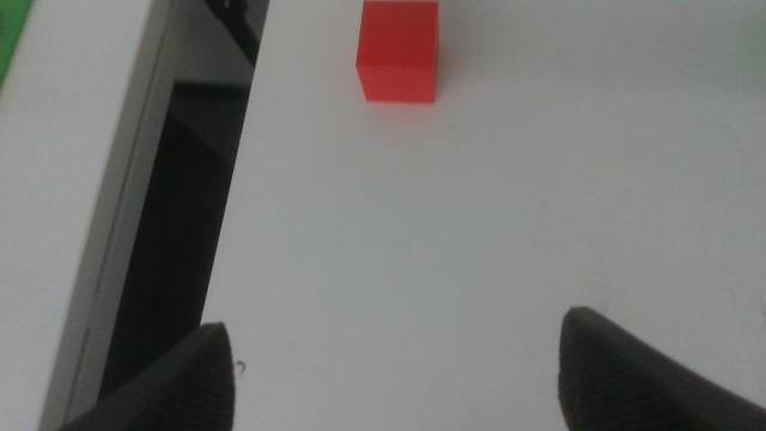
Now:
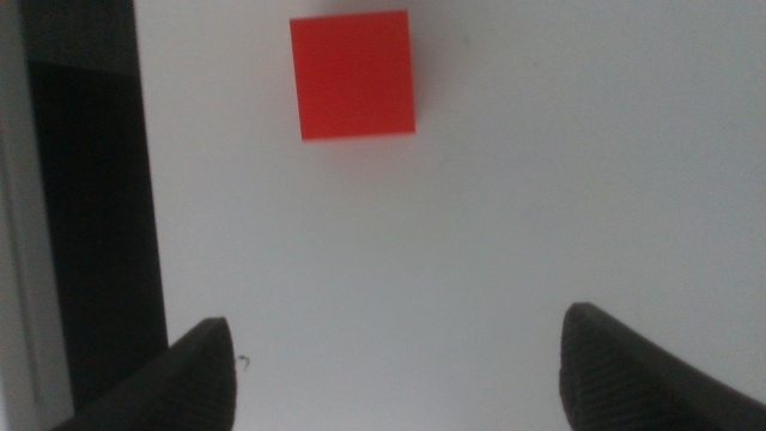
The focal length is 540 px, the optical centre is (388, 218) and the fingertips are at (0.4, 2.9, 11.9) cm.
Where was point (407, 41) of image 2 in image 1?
[436, 25]
